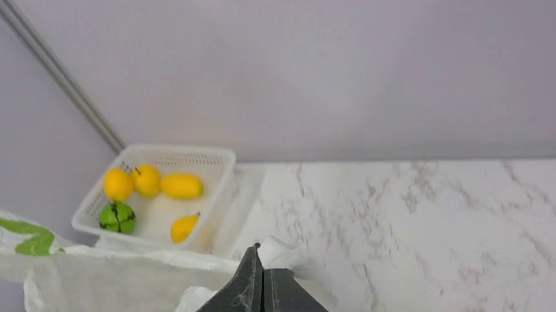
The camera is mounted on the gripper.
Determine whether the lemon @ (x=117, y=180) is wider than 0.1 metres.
no

